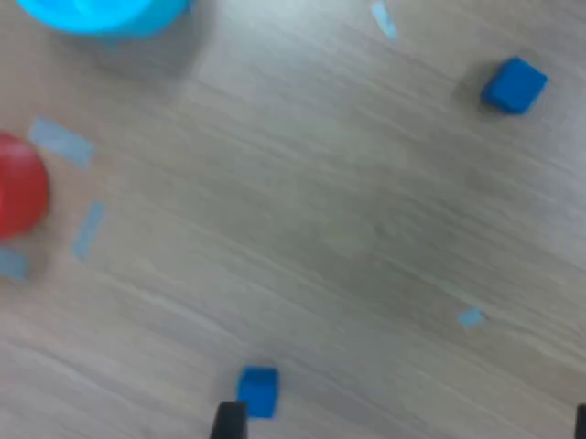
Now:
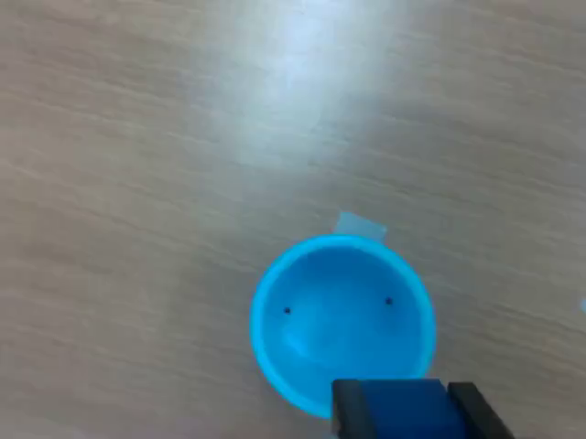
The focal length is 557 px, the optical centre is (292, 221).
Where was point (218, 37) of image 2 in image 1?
out of view
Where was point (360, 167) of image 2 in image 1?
out of view
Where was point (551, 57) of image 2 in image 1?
out of view
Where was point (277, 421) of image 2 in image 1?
[54, 75]
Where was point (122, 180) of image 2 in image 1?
out of view
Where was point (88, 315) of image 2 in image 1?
out of view
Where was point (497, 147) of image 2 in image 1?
out of view
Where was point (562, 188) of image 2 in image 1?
out of view
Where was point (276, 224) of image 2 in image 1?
out of view
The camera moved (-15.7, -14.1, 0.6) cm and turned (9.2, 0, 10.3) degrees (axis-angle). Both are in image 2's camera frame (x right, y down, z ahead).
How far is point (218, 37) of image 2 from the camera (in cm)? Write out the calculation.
In image 1: out of view, so can't triangulate
Depth by eye ≈ 37.8 cm
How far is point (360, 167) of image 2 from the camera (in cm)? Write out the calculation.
In image 1: out of view, so can't triangulate
Depth by eye ≈ 37.4 cm
